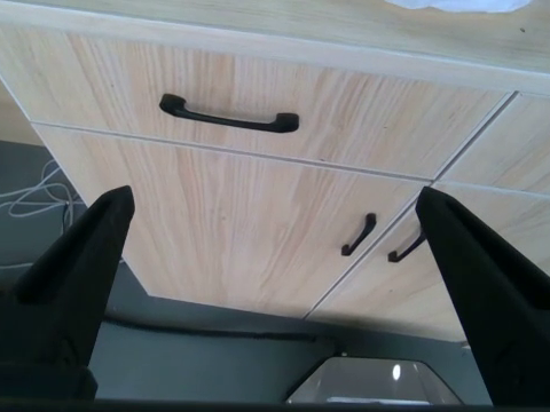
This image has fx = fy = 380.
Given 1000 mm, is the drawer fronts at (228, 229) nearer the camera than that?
Yes.

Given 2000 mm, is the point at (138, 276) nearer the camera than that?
Yes.

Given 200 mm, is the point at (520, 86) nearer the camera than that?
No.

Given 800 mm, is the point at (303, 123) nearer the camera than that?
Yes.

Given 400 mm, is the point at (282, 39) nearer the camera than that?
Yes.

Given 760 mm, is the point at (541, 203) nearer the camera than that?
Yes.

